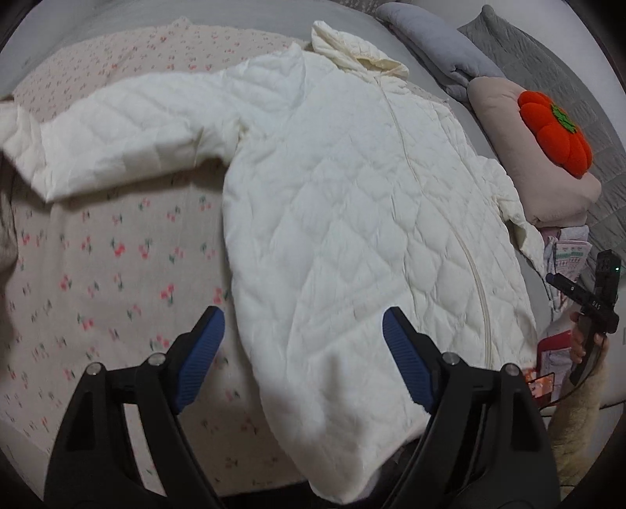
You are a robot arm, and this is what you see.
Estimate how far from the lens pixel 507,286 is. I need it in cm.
29.6 cm
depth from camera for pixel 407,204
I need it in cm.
25.3 cm
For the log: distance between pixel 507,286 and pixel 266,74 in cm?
48.1 cm
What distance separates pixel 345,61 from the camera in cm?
34.3 cm
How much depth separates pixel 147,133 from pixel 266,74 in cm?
7.0 cm
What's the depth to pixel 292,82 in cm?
24.7 cm
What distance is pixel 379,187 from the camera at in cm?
24.2 cm
